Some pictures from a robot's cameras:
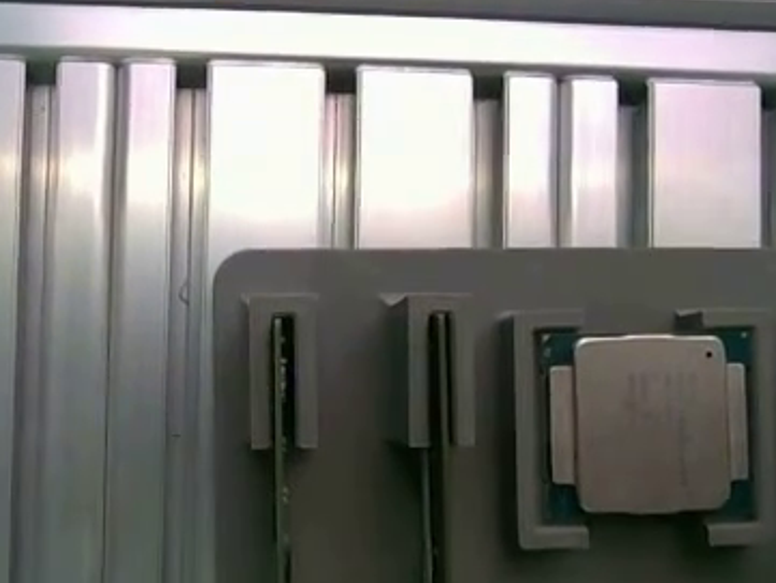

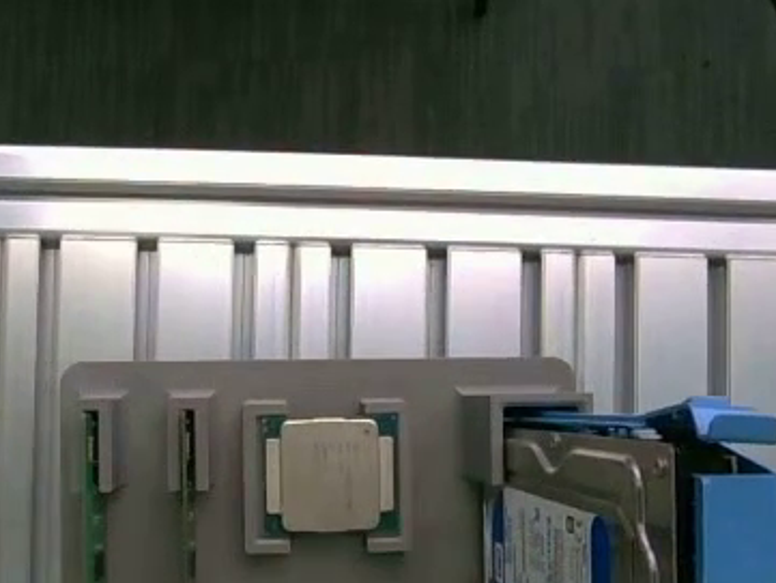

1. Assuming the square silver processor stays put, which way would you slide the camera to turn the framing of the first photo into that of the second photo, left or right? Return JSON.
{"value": "right"}
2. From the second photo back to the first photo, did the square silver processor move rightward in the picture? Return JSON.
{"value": "yes"}
